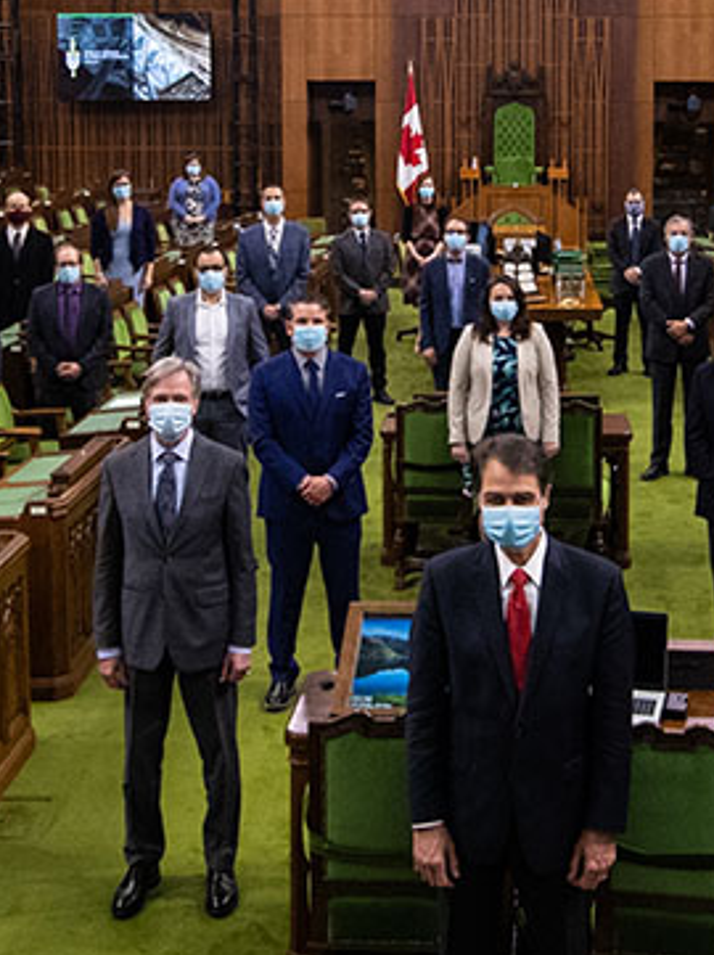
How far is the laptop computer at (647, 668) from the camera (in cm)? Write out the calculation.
Edges: (650, 610), (650, 723)
Actual size ≈ 27.6 cm
Size in the image = 723 − 610 = 113 px
Focal length ≈ 2170 px
Depth = focal length × actual size / size in the image = 2170 × 27.6 / 113 = 530.0 cm
